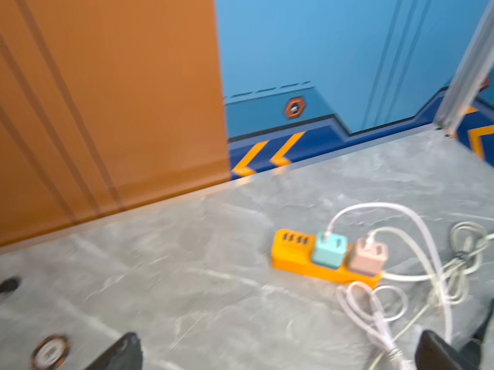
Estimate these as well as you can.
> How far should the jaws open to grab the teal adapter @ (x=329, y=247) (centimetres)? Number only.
4.1
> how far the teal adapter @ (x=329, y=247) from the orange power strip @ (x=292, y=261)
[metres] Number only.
0.065
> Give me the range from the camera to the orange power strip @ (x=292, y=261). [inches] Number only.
16.0
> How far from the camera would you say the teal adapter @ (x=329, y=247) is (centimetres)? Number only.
37.1
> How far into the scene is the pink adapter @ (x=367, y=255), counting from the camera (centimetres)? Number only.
36.2
